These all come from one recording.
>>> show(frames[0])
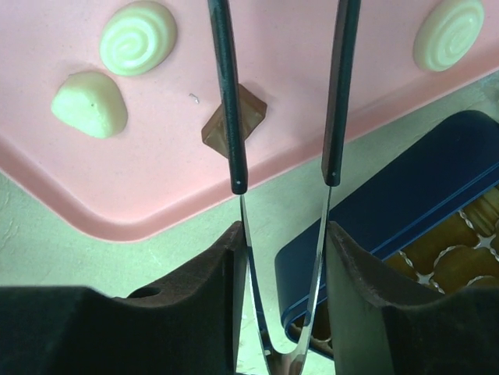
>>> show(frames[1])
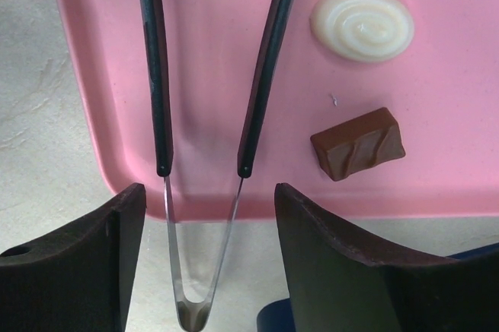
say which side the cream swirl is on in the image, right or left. right
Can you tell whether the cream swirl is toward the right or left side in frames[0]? left
